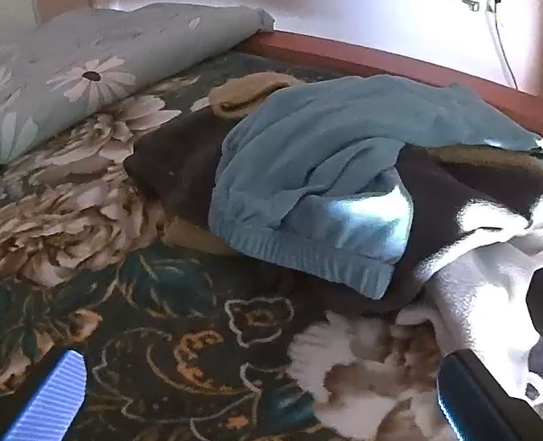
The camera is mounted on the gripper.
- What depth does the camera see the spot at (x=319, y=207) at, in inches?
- It's 10.1 in away.
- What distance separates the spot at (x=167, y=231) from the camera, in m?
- 0.372 m.
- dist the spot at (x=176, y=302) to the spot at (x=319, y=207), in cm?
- Best guess: 14.6 cm.
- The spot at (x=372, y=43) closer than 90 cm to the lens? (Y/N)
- N
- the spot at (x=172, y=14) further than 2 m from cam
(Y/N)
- N
